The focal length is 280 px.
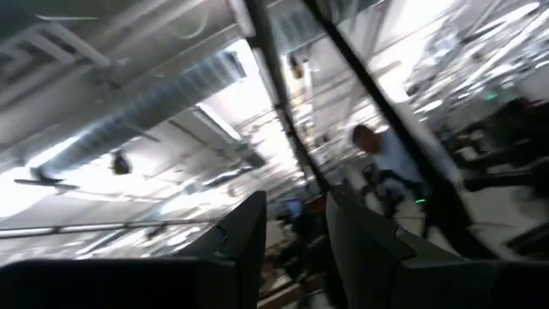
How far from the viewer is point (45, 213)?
3.58 metres

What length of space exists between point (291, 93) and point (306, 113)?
656mm

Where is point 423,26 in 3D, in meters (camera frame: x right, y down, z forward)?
(1.965, -1.749, 3.684)

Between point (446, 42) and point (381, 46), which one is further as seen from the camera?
point (446, 42)

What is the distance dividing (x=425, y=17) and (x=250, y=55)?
2.44m

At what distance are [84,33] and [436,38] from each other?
13.974 ft

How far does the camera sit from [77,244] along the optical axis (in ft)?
14.63

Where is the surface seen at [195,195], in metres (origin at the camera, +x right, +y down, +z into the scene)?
(-1.458, 0.687, 4.977)

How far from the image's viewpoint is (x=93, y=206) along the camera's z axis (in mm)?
3986

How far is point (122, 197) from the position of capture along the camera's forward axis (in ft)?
13.73

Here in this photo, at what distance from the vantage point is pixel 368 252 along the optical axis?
0.07 metres

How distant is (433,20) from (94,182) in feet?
16.25

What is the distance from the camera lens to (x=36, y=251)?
156.83 inches

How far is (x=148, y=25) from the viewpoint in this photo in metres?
2.15

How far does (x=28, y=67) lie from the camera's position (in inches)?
79.83

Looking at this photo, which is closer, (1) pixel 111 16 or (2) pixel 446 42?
(1) pixel 111 16

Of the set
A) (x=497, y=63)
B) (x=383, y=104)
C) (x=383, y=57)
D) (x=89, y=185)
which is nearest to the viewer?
(x=383, y=104)
